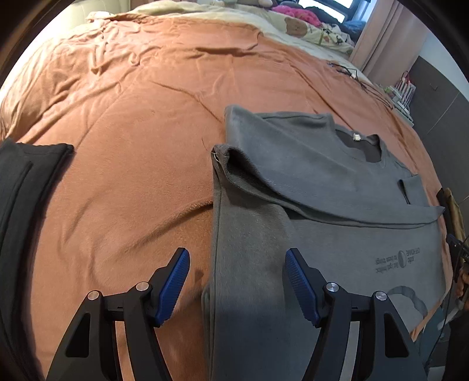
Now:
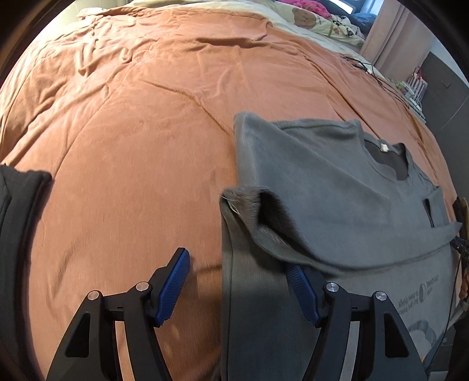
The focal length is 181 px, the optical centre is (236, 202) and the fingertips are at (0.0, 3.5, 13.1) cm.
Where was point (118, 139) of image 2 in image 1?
[134, 123]
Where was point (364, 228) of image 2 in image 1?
[330, 189]
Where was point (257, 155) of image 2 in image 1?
[240, 132]
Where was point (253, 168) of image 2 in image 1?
[237, 140]
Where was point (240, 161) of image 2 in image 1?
[228, 136]
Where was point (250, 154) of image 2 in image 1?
[235, 131]
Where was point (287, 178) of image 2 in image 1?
[263, 149]
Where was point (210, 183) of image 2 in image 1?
[206, 153]
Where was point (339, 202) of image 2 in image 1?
[306, 170]
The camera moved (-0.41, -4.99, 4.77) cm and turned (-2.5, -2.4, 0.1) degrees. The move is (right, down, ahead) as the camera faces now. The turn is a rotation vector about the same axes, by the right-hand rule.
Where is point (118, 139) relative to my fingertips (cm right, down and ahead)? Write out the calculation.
In image 1: (134, 123)
Lens distortion: significant, but it mostly cancels in the depth
Without the rotation = (134, 123) rotated by (2.5, 2.4, -0.1) degrees = (142, 115)
Parallax in x = 142 - 118 = 24 px
Pixels from centre = 142 - 236 = -94 px
Depth = (focal length × move right - pixels from centre × move ahead) / parallax = (181 × (-0.41) - (-94) × 4.77) / 24 = (-74.21 - (-448.38)) / 24 = 374.17 / 24 = 15.6 cm
Right of the camera ≈ -12.7 cm
Down from the camera ≈ -6.8 cm
Offset = (right, down, depth) - fingertips = (-12.7, -6.8, 15.6) - (0.0, 3.5, 13.1) = (-12.7, -10.3, 2.5) cm
Would closing now pinch that exact spot? no
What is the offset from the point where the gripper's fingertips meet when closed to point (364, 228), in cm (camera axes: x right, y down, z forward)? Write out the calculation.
In image 1: (330, 189)
Lens distortion: too large to triangulate
Estimated depth ≈ 15.0 cm
Right of the camera ≈ 13.2 cm
Down from the camera ≈ 2.7 cm
Offset = (right, down, depth) - fingertips = (13.2, 2.7, 15.0) - (0.0, 3.5, 13.1) = (13.2, -0.8, 1.9) cm
Would closing now pinch that exact spot? no
